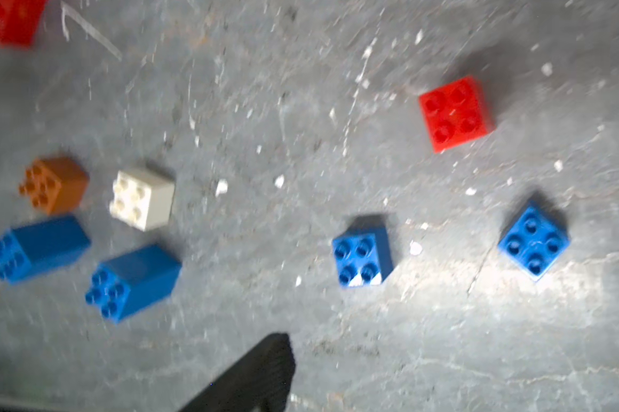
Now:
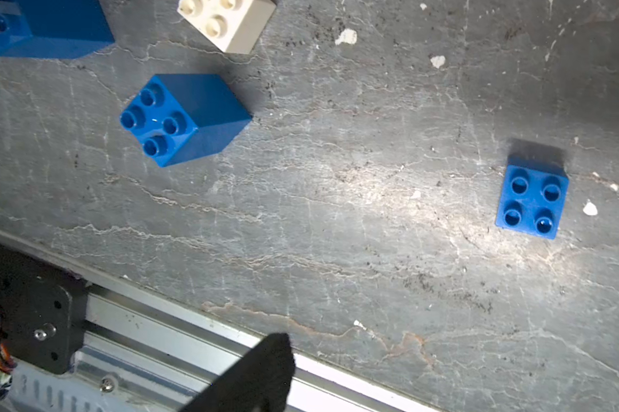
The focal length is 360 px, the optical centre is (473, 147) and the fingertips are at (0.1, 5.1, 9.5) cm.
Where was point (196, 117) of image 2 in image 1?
[131, 281]
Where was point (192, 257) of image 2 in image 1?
[172, 383]
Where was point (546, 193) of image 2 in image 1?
[358, 252]
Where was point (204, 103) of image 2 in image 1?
[138, 268]
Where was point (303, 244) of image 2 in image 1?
[238, 346]
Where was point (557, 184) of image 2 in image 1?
[366, 242]
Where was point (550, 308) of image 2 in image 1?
[420, 338]
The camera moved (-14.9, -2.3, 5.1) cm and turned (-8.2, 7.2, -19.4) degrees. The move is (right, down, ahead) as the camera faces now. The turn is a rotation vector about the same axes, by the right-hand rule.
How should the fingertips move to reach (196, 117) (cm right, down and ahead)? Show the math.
Same point in image 1: (131, 281)
Lens distortion: small
With the camera's turn undone = (131, 281) rotated by (8.2, -7.2, 19.4) degrees = (21, 99)
Disparity in x = 21 − 196 = -175 px
Pixels from centre = 21 − 473 = -452 px
Depth = (focal length × move right − pixels from centre × move ahead) ÷ disparity = (360 × (-14.9) − (-452) × 5.1) ÷ (-175) = (-5364 − (-2305.2)) ÷ (-175) = -3058.8 ÷ (-175) = 17.5 cm
Right of the camera = (x − centre x) × depth ÷ focal length = (196 − 473) × 17.5 ÷ 360 = -13.5 cm
Down from the camera = (y − centre y) × depth ÷ focal length = (117 − 147) × 17.5 ÷ 360 = -1.5 cm
From the fingertips = (right, down, depth) − fingertips = (-13.5, -1.5, 17.5) − (0.1, 5.1, 9.5) = (-13.6, -6.6, 8.0) cm
If I closed now, would that point be between the fingertips? no
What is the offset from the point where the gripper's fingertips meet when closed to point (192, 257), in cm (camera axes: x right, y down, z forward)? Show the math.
Same point in image 1: (172, 383)
Lens distortion: small
With the camera's turn undone = (172, 383) rotated by (8.2, -7.2, 19.4) degrees = (49, 217)
Disparity in x = 49 − 192 = -143 px
Pixels from centre = 49 − 473 = -424 px
Depth = (focal length × move right − pixels from centre × move ahead) ÷ disparity = (360 × (-14.9) − (-424) × 5.1) ÷ (-143) = (-5364 − (-2162.4)) ÷ (-143) = -3201.6 ÷ (-143) = 22.4 cm
Right of the camera ≈ -17.4 cm
Down from the camera ≈ 6.4 cm
From the fingertips = (right, down, depth) − fingertips = (-17.4, 6.4, 22.4) − (0.1, 5.1, 9.5) = (-17.5, 1.3, 12.9) cm
If I closed now, would that point be between the fingertips? no
